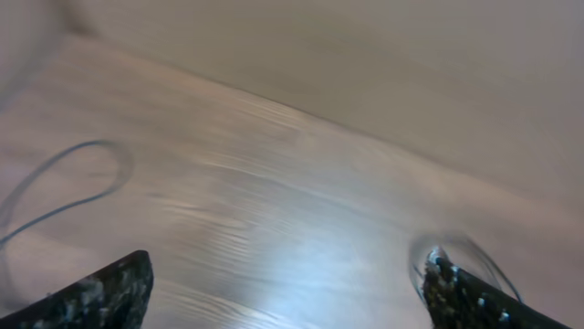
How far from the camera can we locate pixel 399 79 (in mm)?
477

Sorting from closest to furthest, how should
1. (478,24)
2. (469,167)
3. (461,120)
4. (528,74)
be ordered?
(478,24), (528,74), (461,120), (469,167)

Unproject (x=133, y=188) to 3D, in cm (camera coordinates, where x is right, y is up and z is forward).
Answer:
(-26.9, -4.0, 49.9)

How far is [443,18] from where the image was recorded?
14.65 inches

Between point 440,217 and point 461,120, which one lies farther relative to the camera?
point 440,217

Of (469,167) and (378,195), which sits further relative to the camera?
(469,167)

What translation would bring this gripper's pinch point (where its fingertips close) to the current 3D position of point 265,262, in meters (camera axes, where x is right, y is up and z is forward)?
(-0.045, -0.128, 0.395)

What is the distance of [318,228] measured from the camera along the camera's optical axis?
0.528 metres

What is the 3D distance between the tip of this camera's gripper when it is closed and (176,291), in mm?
428

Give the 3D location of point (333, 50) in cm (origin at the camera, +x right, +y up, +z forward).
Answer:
(6.4, 17.9, 46.5)

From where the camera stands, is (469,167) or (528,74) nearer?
(528,74)

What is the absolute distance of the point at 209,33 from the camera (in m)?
0.507

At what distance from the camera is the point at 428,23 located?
0.384 m

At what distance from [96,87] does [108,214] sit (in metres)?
0.254

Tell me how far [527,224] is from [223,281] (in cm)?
61.9

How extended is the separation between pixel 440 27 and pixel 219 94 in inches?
16.01

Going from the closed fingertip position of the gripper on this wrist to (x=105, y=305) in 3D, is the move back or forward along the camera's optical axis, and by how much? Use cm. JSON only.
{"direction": "back", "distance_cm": 2.3}

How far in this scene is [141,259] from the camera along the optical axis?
0.089 metres

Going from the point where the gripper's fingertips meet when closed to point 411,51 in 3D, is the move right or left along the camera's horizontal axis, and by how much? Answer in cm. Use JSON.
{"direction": "right", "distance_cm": 17.2}

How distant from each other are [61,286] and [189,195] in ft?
0.716

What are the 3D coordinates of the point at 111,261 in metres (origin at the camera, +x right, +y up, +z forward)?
(-0.280, -0.149, 0.454)

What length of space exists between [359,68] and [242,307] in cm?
42.2

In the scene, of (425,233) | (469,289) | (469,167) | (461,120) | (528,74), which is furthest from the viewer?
(469,167)

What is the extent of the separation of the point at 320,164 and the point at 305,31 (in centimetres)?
24.2

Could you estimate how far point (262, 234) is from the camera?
0.508m

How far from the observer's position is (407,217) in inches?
22.35

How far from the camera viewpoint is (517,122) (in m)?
0.485
